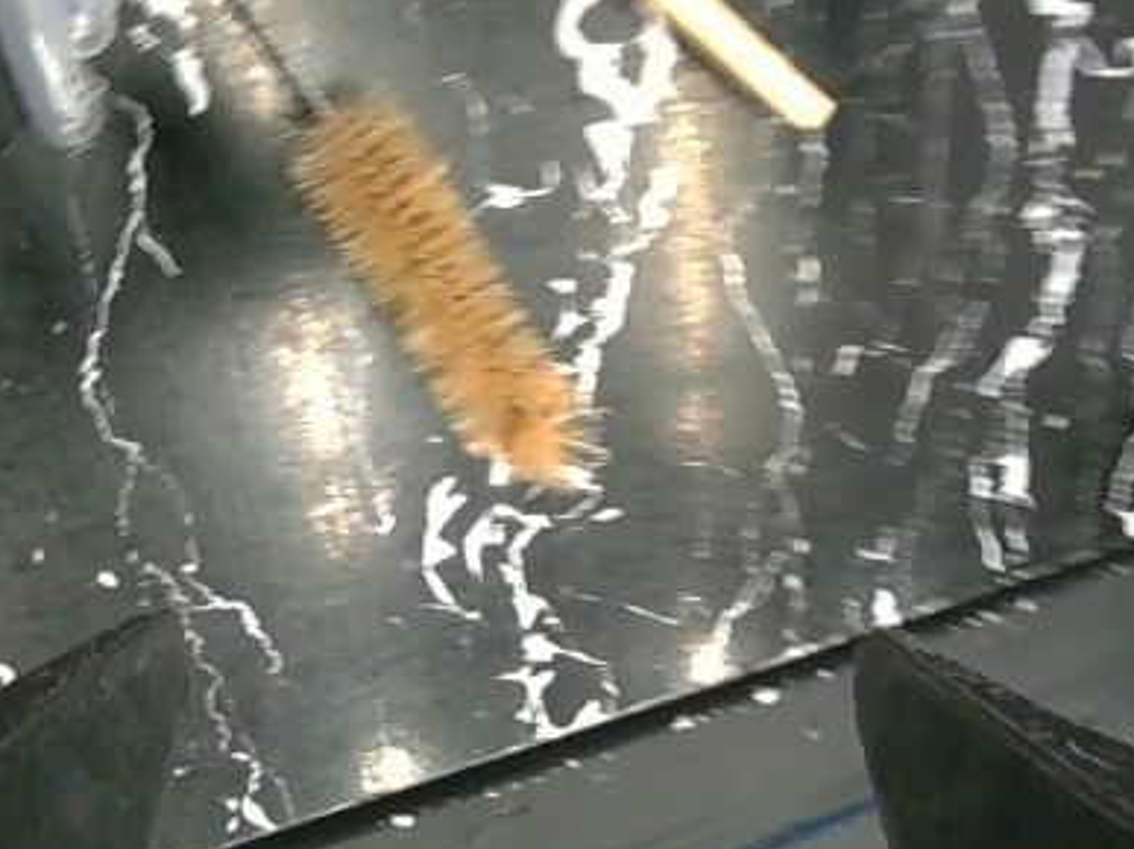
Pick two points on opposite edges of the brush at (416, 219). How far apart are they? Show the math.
True size ≈ 2.6 cm
Opposite edges: (348, 264), (456, 194)
Size in pixels = √((456 - 348)² + (264 - 194)²) = 129 px
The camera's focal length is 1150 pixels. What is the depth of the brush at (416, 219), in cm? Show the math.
Depth = focal length × true size / size in pixels = 1150 × 2.6 / 129 = 23.2 cm
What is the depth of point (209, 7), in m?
0.213
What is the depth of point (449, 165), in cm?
24.2
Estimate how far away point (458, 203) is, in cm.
24.6
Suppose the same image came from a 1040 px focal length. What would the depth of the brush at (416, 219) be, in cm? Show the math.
Depth = focal length × true size / size in pixels = 1040 × 2.6 / 129 = 21.0 cm
